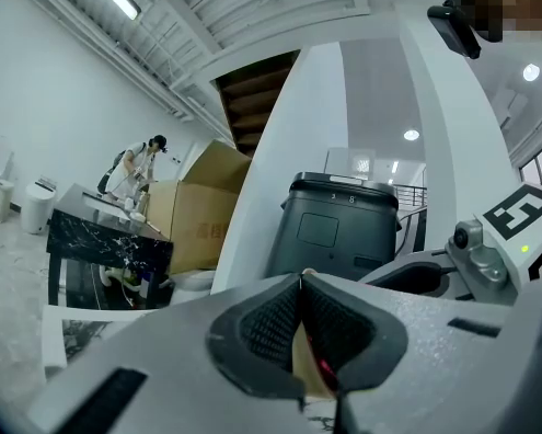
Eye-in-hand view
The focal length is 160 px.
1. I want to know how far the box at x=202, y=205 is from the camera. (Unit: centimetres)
Maybe 86.2 centimetres.
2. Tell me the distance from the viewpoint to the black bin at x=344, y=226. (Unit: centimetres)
Approximately 62.9 centimetres.
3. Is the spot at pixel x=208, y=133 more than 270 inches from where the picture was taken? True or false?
False.
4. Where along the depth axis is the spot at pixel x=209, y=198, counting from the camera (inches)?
It's about 35.2 inches away.
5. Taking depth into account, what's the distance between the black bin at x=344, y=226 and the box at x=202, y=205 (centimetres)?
Around 70.7 centimetres.
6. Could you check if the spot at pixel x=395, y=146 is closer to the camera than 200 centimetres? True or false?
False.
